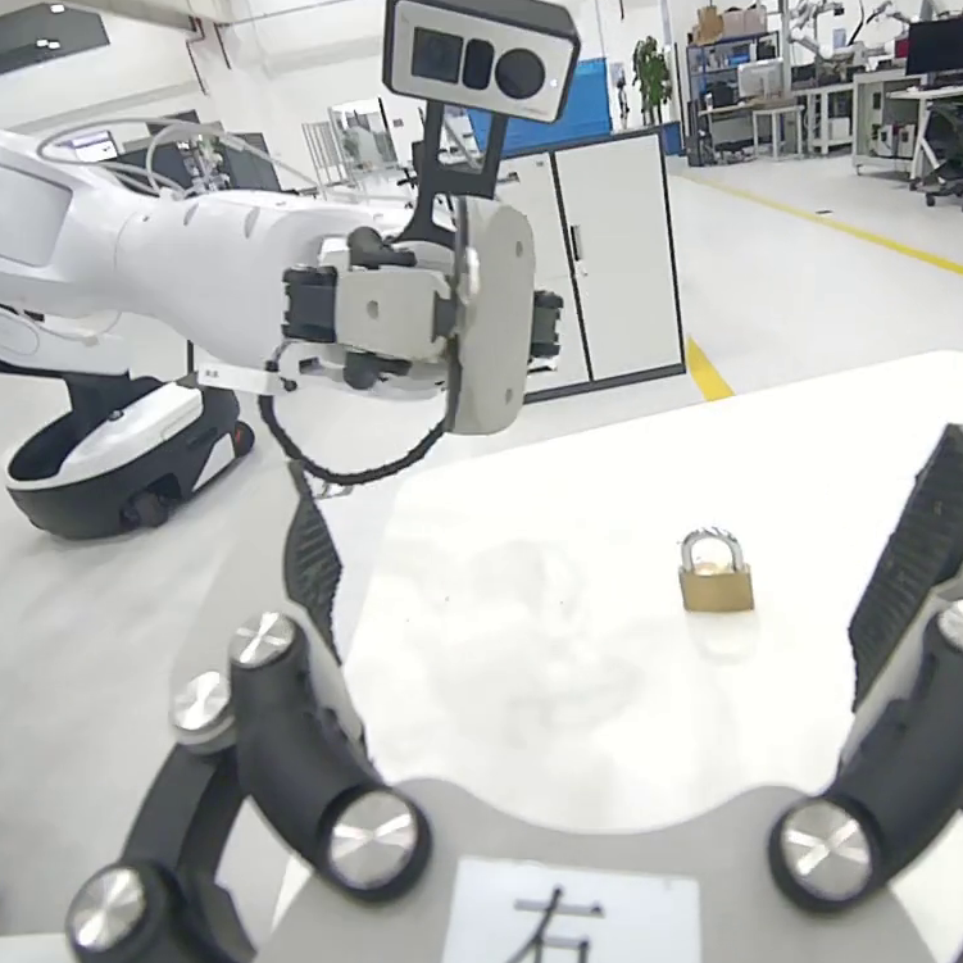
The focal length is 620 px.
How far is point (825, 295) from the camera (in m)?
2.989
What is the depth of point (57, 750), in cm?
129.5
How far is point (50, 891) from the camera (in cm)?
100.0
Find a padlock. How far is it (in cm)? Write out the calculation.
Location: (713, 586)
Edge pixels: (678, 574), (747, 567)
Size in pixels = √((747 − 678)² + (574 − 567)²) = 69 px
Actual size ≈ 4.4 cm
Distance from the camera = focal length × actual size ÷ size in pixels = 620 × 4.4 ÷ 69 = 39.5 cm
